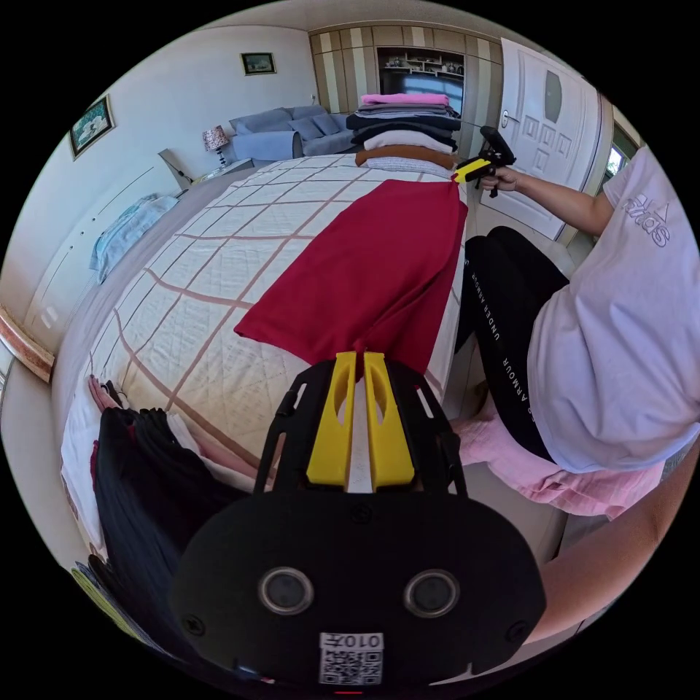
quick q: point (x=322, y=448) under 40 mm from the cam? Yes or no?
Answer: No
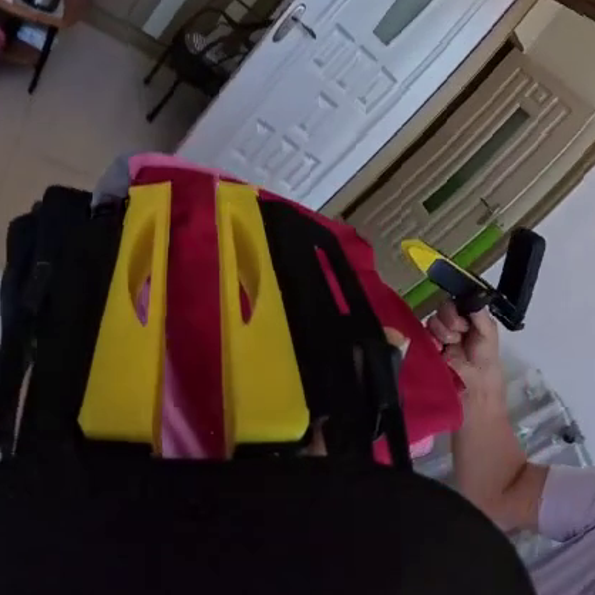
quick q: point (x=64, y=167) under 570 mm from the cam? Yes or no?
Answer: No
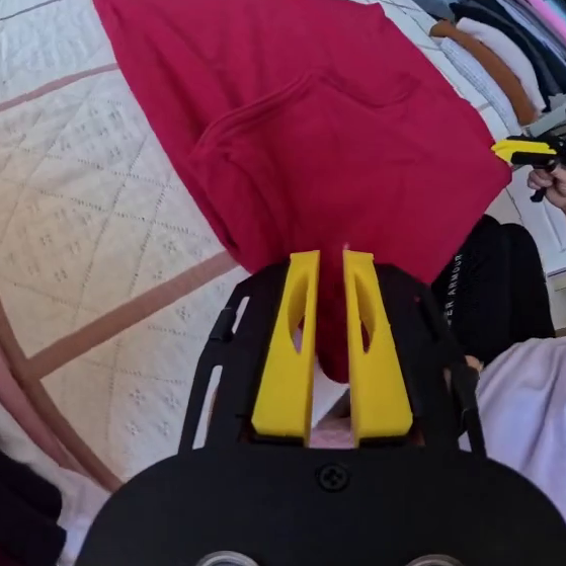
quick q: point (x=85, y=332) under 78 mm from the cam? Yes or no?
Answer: No
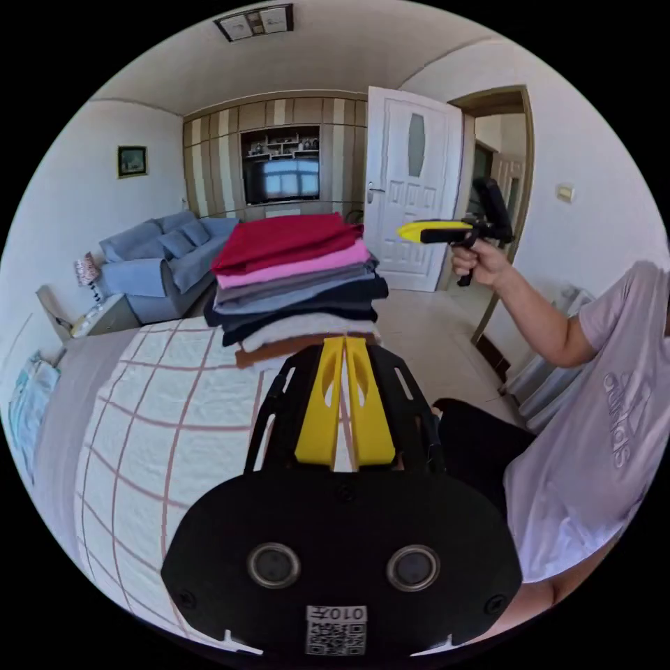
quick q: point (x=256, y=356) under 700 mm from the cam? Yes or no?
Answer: Yes
